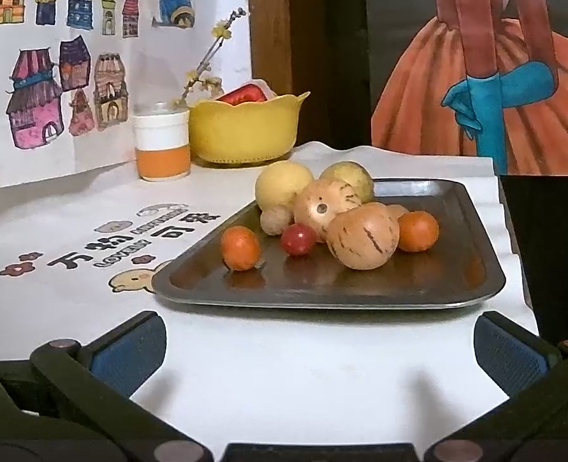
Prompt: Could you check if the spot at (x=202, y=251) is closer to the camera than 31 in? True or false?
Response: True.

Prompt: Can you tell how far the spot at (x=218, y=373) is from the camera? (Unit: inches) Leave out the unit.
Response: 8.1

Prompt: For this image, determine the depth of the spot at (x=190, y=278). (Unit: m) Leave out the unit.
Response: 0.299

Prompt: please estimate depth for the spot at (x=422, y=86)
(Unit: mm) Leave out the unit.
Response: 949

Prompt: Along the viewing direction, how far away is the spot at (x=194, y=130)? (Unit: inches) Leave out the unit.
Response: 27.1

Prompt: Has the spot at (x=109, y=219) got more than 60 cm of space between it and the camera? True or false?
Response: False.

